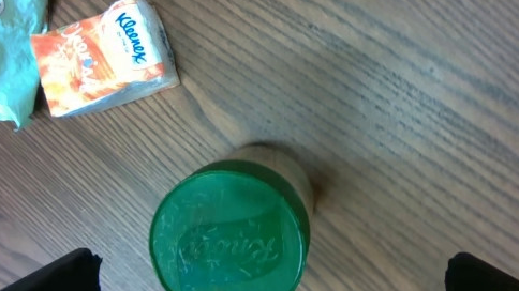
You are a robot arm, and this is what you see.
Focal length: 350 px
hey, in this photo is the packet seen at (104, 57) on the left or right side of the green-lidded jar seen at (231, 227)?
left
width of the packet seen at (104, 57) more than 10 cm? Write 1 for yes and 0 for no.
0
Tell me whether the green-lidded jar seen at (231, 227) needs to go down or up in the image to reach the packet seen at (104, 57).
up
